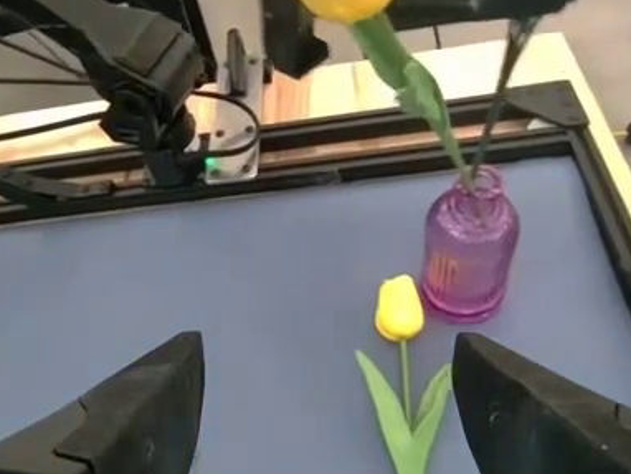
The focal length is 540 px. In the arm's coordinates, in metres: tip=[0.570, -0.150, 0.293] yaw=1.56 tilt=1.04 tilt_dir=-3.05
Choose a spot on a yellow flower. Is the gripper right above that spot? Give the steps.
Yellow flower: pixel (402, 311)
Spot straight below the gripper: below the picture
Error right in the picture ≈ 0.037 m
Error up in the picture ≈ 0.163 m
Picture right, in the arm's axes = (cos(yaw), sin(yaw)) = (cos(1.56), sin(1.56)) = (0.011, 1.000)
Picture up, in the arm's axes = (-sin(yaw), cos(yaw)) = (-1.000, 0.011)
Move = error right · picture right + error up · picture up = 0.037 · (0.011, 1.000) + 0.163 · (-1.000, 0.011) = (-0.163, 0.039) m
New position = tip + move = (0.570, -0.150) + (-0.163, 0.039) = (0.407, -0.111) m
Distance to move = √((-0.163)² + 0.039²) = 0.168 m
Lined up (within 0.02 m)? 0.168 ≥ 0.02, so no
